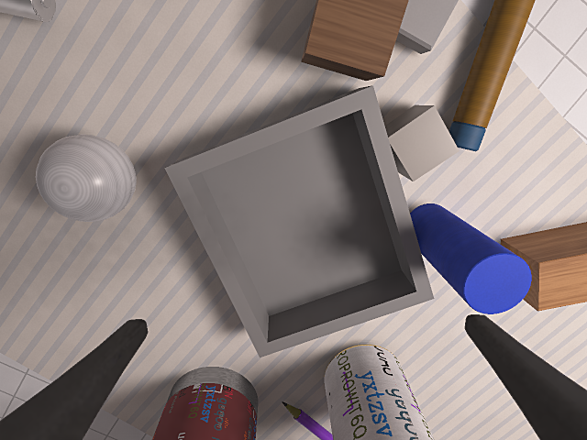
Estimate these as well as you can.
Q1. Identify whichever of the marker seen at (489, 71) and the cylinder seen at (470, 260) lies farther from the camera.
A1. The marker, by depth.

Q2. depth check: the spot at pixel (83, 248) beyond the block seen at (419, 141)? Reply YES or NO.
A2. YES.

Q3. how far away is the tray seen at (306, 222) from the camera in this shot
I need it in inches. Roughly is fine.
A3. It's about 8 in away.

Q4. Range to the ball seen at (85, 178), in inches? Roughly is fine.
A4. Depth: 6 in.

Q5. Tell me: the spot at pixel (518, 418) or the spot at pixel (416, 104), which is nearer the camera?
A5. That's the spot at pixel (416, 104).

